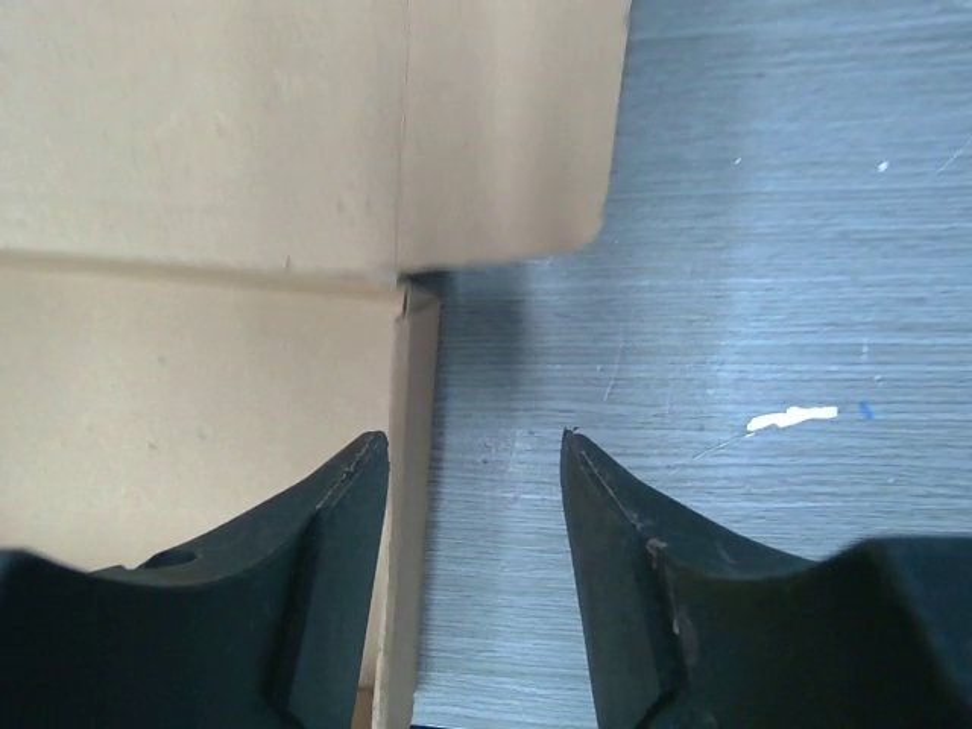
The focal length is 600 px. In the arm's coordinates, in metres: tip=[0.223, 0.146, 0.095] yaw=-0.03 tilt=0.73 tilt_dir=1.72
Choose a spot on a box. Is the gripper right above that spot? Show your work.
Box: pixel (228, 173)
Going straight down, the gripper lands at: (506, 381)
Gap right in the image ~ -0.074 m
Gap up in the image ~ 0.070 m
Image right, in the arm's axes = (cos(yaw), sin(yaw)) = (cos(-0.03), sin(-0.03)) = (1.000, -0.030)
Image up, in the arm's axes = (-sin(yaw), cos(yaw)) = (0.030, 1.000)
Move = gap right * image right + gap up * image up = -0.074 * (1.000, -0.030) + 0.070 * (0.030, 1.000) = (-0.072, 0.072) m
Target = tip + move = (0.223, 0.146) + (-0.072, 0.072) = (0.151, 0.218) m
Distance to move = sqrt((-0.072)**2 + 0.072**2) = 0.102 m
Lined up (within 0.02 m)? 0.102 >= 0.02, so no
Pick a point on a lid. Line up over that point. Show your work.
Lid: pixel (265, 135)
Going straight down, the gripper lands at: (506, 381)
Gap right in the image ~ -0.062 m
Gap up in the image ~ 0.080 m
Image right, in the arm's axes = (cos(yaw), sin(yaw)) = (cos(-0.03), sin(-0.03)) = (1.000, -0.030)
Image up, in the arm's axes = (-sin(yaw), cos(yaw)) = (0.030, 1.000)
Move = gap right * image right + gap up * image up = -0.062 * (1.000, -0.030) + 0.080 * (0.030, 1.000) = (-0.060, 0.082) m
Target = tip + move = (0.223, 0.146) + (-0.060, 0.082) = (0.163, 0.228) m
Distance to move = sqrt((-0.060)**2 + 0.082**2) = 0.102 m
Already lined up (within 0.02 m)? 0.102 >= 0.02, so no
